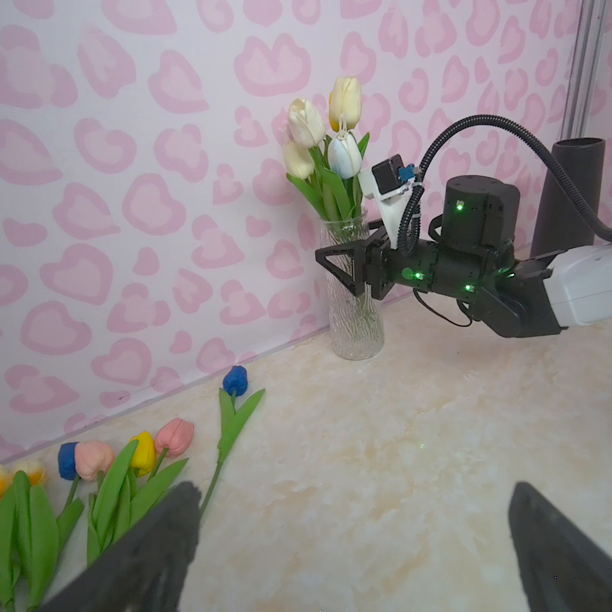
left/right shift for the pink tulip at column 174, row 436: left by 8 inches
fingertips to the vase: 16 inches
the pink tulip at column 174, row 436 distance along gripper axis: 9 inches
